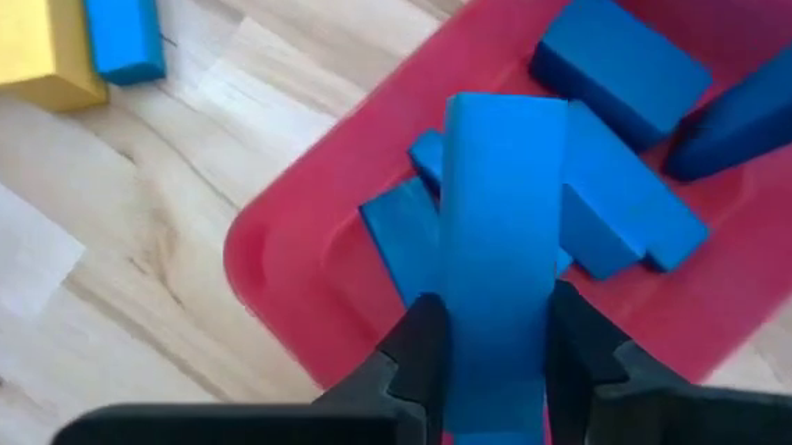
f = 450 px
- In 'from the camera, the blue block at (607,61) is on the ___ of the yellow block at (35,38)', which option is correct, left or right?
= right
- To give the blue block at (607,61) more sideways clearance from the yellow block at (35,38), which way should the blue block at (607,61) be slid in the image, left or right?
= right
